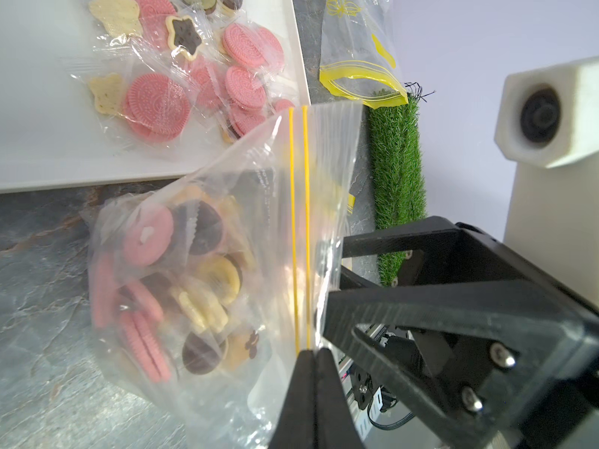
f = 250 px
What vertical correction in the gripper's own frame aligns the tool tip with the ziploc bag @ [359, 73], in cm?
It's 10.2 centimeters up in the gripper's frame.
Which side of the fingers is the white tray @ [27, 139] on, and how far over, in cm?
I'd say 17.5 centimeters to the left.
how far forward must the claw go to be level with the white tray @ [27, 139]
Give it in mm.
I'd say 100 millimeters.
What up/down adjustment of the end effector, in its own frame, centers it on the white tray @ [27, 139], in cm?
It's 6.0 centimeters up.
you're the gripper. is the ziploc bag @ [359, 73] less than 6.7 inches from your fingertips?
no
